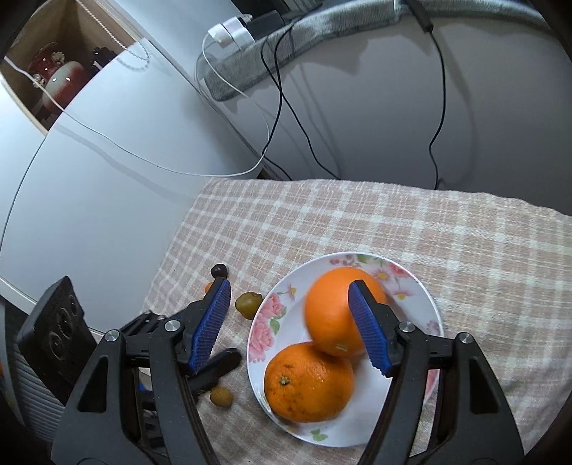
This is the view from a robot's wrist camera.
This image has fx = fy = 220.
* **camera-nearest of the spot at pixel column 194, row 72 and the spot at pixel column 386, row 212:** the spot at pixel column 386, row 212
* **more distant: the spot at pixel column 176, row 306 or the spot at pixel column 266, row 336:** the spot at pixel column 176, row 306
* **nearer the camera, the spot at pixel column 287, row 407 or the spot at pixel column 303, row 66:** the spot at pixel column 287, row 407
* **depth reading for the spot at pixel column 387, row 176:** 44.0 centimeters
